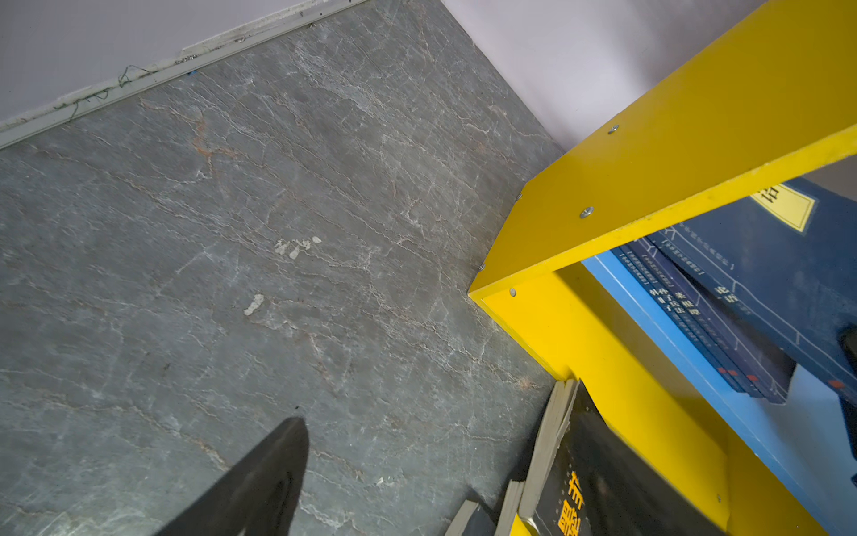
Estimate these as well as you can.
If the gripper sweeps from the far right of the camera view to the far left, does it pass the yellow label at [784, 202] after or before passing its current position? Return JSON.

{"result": "before"}

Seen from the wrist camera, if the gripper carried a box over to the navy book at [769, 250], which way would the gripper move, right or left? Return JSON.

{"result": "right"}

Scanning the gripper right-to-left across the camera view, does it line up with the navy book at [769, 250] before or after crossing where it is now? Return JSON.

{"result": "before"}

